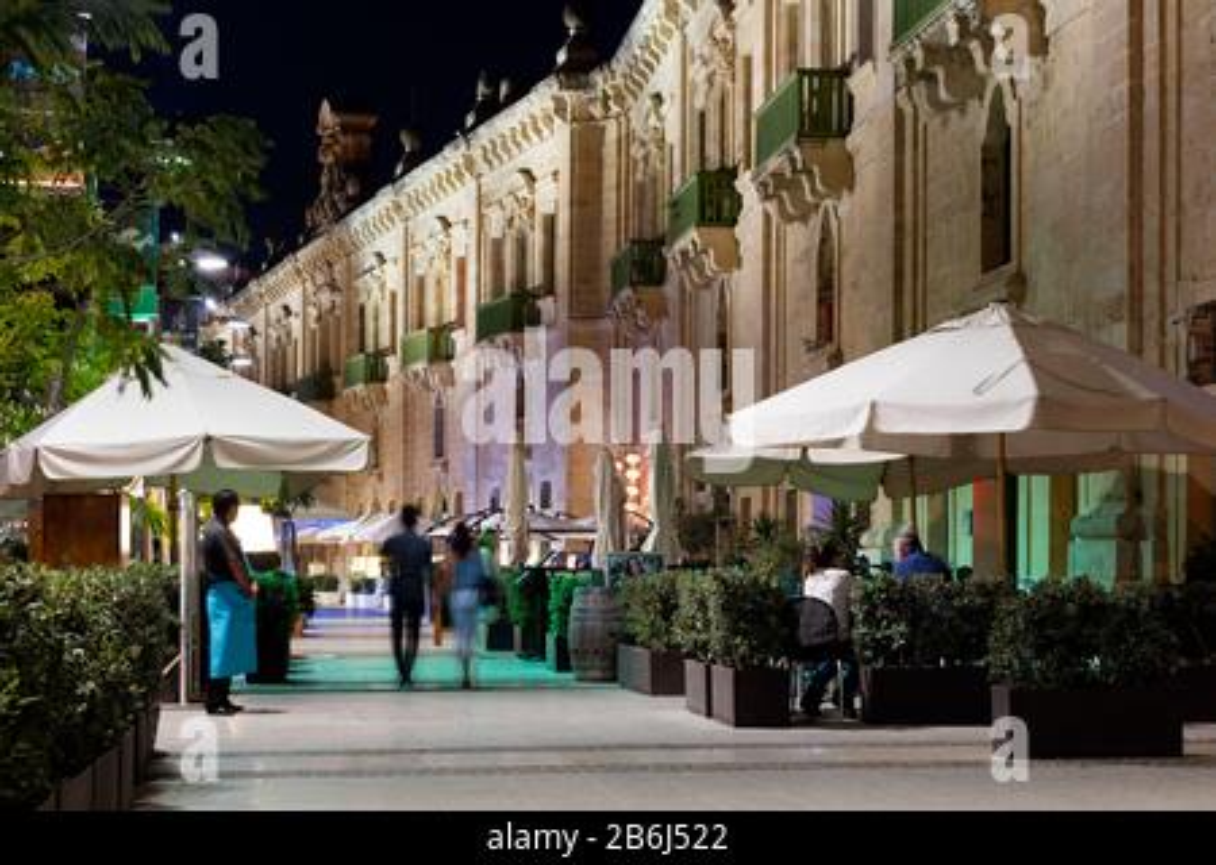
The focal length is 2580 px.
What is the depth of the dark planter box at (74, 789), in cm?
976.6
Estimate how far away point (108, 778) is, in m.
11.055
